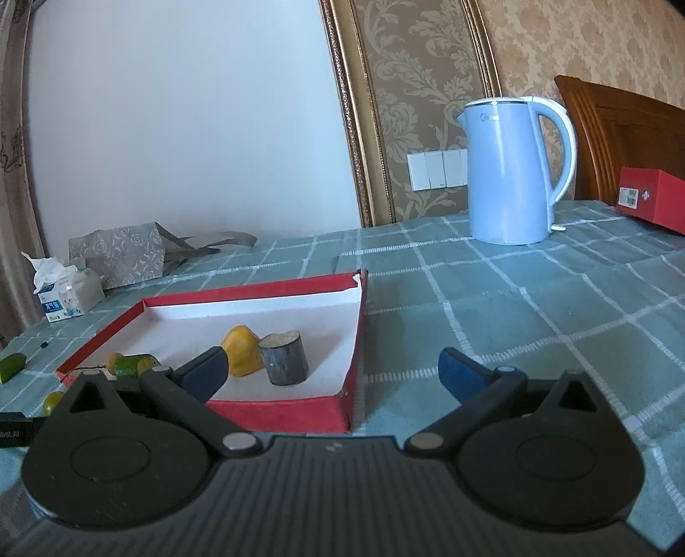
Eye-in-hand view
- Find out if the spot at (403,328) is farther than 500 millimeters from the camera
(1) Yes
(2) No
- 2
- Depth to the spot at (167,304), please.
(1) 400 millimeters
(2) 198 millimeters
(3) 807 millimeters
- 1
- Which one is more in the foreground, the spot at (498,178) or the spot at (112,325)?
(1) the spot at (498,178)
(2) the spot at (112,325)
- 2
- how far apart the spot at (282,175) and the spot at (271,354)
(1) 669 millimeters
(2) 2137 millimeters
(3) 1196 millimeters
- 1
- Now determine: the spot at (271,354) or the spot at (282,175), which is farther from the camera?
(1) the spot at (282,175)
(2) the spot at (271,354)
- 1
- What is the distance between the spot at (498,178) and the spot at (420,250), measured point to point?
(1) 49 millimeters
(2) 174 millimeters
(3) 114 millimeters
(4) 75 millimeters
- 2
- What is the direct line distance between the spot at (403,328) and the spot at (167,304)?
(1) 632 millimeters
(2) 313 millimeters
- 2
